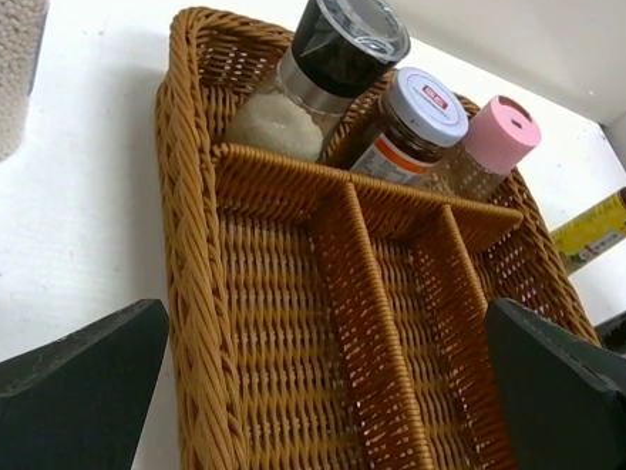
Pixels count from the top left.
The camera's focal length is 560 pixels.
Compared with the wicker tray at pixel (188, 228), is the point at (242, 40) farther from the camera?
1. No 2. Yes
2
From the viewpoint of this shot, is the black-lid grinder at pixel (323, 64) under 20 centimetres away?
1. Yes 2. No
2
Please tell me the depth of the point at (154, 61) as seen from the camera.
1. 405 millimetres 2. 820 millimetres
1
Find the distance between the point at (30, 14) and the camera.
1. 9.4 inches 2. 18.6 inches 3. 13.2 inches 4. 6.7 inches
1
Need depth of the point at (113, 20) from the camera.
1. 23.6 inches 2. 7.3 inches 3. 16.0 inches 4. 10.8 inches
3
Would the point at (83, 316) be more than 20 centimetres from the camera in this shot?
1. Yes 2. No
1
